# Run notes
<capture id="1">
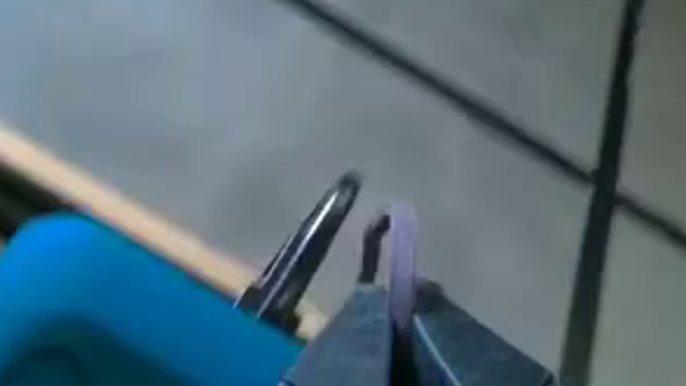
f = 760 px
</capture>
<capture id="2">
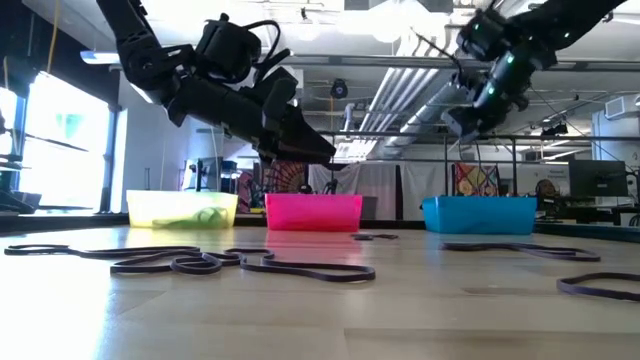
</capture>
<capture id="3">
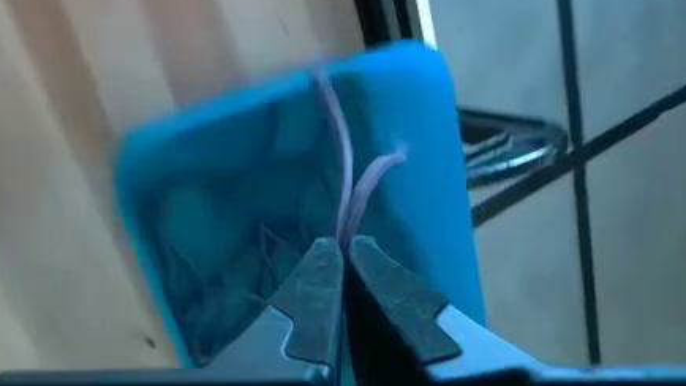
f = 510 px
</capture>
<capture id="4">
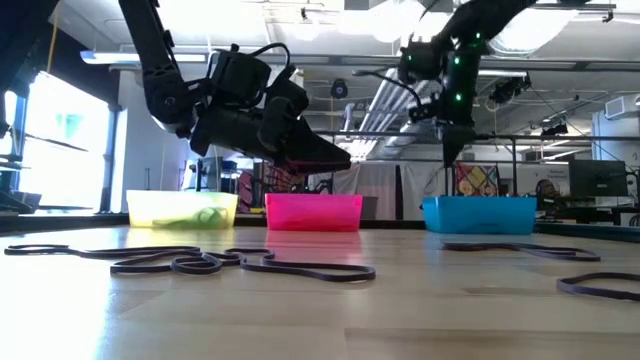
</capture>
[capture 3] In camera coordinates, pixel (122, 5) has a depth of 0.19 meters.
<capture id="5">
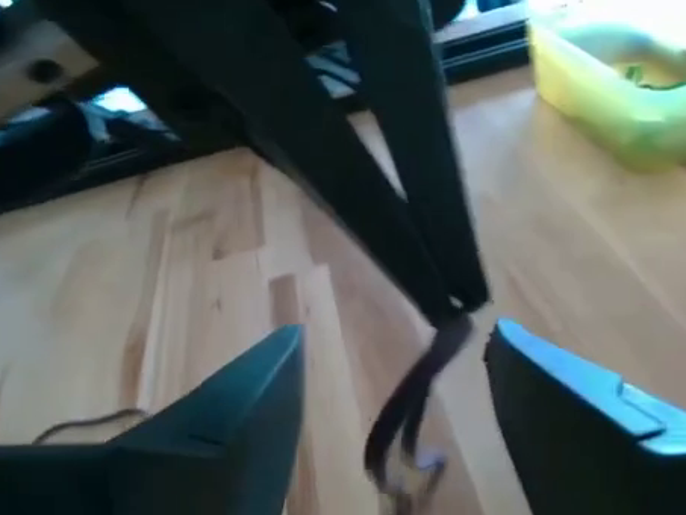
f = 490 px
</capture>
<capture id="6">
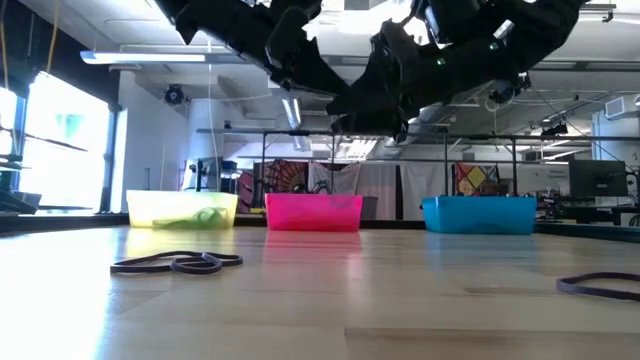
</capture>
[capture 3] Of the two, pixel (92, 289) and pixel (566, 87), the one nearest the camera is pixel (92, 289).
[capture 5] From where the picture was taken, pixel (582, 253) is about 0.31 meters away.
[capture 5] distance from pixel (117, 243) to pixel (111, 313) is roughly 0.09 meters
